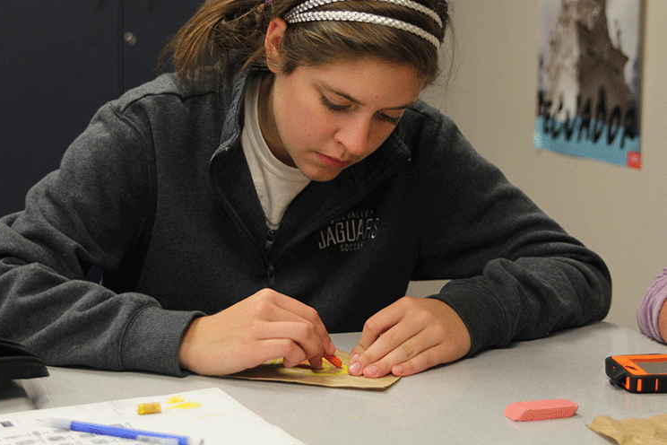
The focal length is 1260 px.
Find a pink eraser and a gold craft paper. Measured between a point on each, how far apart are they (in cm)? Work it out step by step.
Pink eraser: pixel (541, 410), depth ~ 103.5 cm
Gold craft paper: pixel (318, 375), depth ~ 112.2 cm
Difference across the image ~ 17.9 cm
Depth difference = 112.2 - 103.5 = 8.7 cm
Distance = sqrt(difference across the image**2 + depth difference**2) = sqrt(17.9**2 + 8.7**2) = 19.9 cm
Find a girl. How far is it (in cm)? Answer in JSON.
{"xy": [283, 196], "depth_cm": 135.8}
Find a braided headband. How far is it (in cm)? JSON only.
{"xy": [362, 16], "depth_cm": 119.4}
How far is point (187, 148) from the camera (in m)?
1.365
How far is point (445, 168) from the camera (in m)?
1.438
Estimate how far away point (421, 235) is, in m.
1.467
